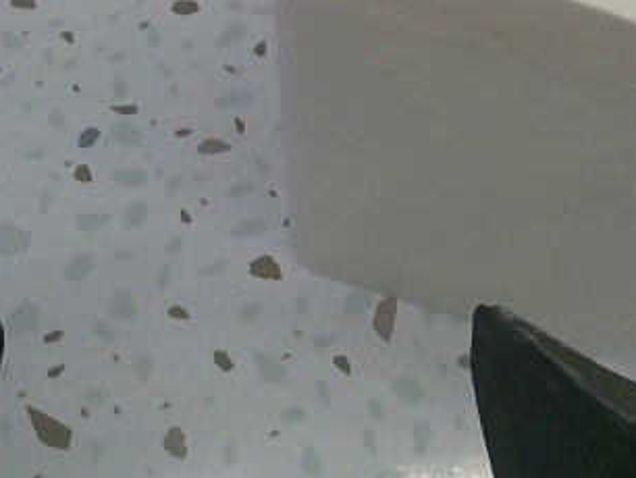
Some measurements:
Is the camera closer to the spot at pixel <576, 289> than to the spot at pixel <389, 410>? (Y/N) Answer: Y
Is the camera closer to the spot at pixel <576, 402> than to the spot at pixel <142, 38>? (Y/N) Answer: Y
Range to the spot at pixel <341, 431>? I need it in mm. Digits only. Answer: 435
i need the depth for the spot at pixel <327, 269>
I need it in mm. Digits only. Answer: 460
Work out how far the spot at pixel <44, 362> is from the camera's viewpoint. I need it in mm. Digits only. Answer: 449
